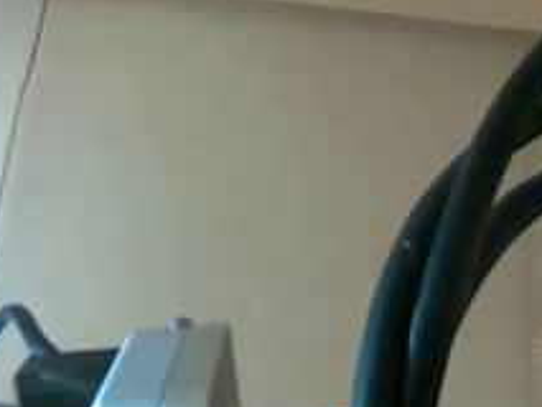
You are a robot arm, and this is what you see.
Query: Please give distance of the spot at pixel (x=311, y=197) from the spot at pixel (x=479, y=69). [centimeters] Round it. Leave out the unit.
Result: 29
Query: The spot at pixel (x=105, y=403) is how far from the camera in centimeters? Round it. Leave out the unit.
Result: 17
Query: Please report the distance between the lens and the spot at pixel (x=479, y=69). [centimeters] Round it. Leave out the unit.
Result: 108
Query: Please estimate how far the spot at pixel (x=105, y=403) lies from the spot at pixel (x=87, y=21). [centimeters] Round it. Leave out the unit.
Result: 101
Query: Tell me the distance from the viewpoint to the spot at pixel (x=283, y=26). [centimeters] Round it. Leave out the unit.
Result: 111
